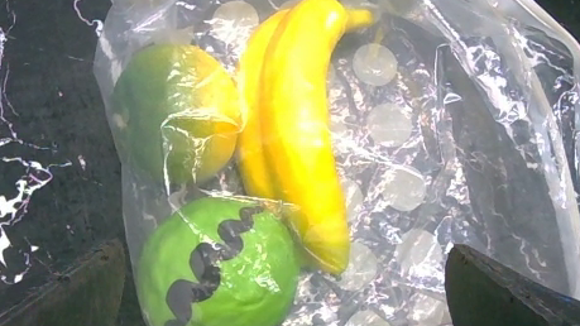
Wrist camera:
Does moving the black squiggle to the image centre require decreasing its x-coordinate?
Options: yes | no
no
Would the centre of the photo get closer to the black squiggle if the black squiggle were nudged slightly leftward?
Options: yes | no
no
